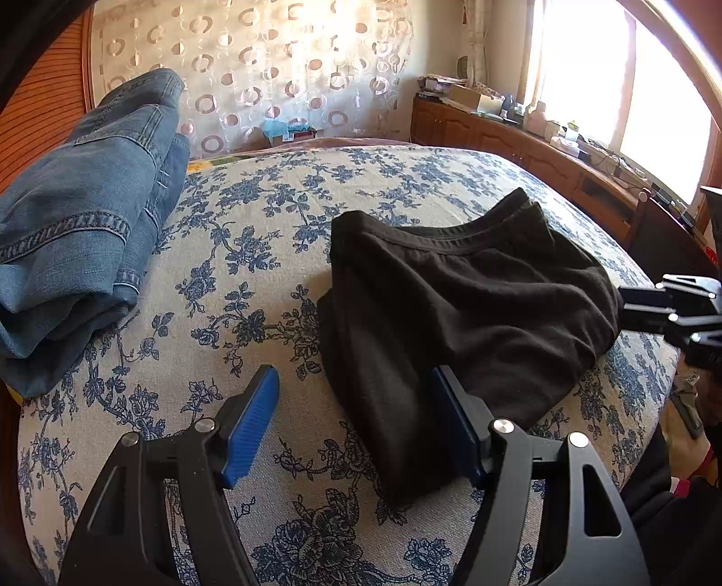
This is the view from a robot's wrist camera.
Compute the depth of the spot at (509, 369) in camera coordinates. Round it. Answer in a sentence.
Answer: The spot at (509, 369) appears at a camera distance of 11 cm.
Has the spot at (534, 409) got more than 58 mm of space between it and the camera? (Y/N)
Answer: Y.
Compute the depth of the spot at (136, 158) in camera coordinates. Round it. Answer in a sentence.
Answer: The distance from the camera to the spot at (136, 158) is 12 cm.
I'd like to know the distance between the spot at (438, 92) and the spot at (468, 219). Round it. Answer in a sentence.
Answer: A straight line from the spot at (438, 92) to the spot at (468, 219) would be 205 cm long.
